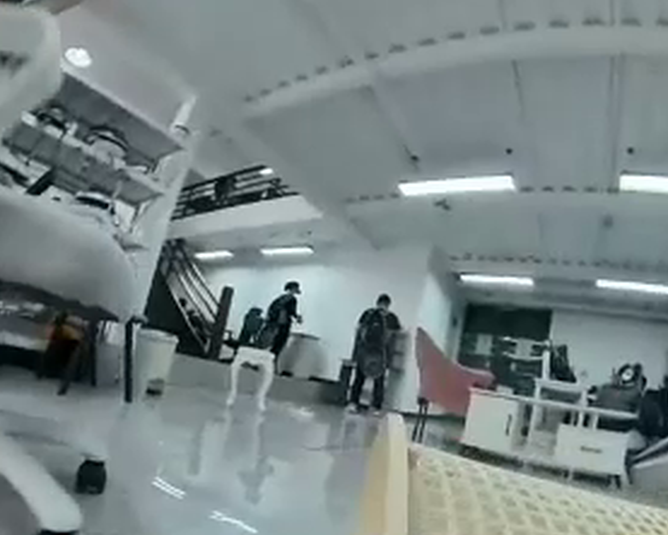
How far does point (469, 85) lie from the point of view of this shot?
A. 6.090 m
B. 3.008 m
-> B
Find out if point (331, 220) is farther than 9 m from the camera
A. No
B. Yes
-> A
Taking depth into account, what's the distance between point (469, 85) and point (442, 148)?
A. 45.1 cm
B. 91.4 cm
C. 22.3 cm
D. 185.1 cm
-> B
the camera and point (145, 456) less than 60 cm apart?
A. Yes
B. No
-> B
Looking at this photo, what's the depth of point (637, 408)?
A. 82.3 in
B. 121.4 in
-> B
